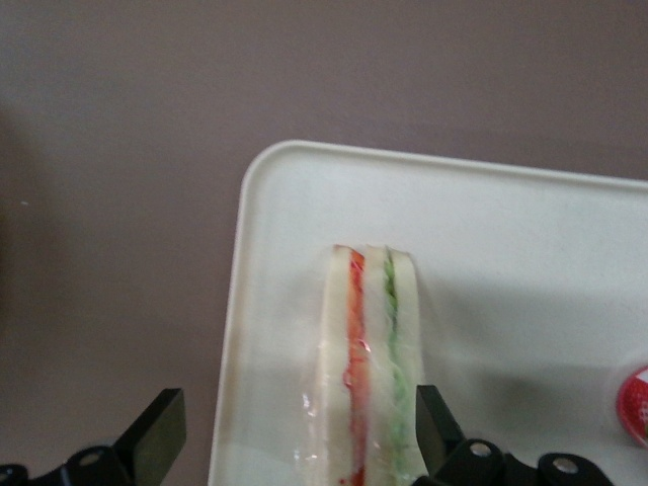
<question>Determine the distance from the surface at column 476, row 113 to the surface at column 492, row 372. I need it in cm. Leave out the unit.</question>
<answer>14.9</answer>
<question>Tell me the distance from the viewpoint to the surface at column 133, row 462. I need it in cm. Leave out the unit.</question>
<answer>10.4</answer>
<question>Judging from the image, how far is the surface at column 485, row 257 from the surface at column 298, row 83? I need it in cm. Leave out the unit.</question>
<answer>15.3</answer>
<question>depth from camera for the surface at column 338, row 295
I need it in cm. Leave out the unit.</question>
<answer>20.5</answer>
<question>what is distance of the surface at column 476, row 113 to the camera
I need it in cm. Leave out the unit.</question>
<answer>22.2</answer>
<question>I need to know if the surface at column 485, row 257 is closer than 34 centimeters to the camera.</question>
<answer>Yes.</answer>
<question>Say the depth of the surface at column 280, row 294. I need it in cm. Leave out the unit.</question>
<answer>24.9</answer>
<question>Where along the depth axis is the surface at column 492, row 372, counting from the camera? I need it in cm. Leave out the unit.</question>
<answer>22.9</answer>
